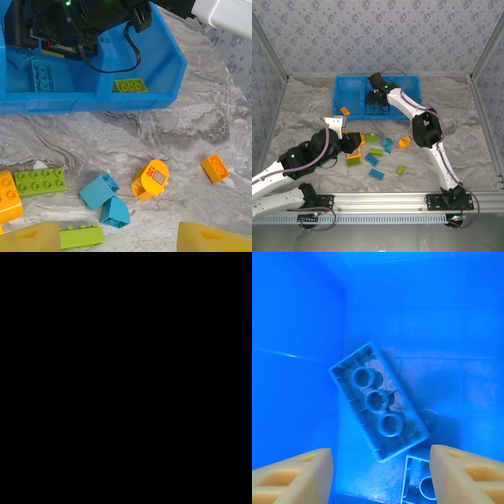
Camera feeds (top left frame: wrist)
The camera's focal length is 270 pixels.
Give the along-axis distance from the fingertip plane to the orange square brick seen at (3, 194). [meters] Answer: 0.181 m from the fingertips.
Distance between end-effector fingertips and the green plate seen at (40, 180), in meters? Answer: Roughly 0.274 m.
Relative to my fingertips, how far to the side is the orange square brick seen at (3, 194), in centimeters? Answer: Probably 13.4 cm left.
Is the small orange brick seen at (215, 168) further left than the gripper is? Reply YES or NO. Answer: NO
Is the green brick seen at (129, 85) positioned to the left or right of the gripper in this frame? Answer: Confirmed: right.
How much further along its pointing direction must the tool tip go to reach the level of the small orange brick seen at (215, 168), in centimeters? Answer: 35.3 cm in the pointing direction.
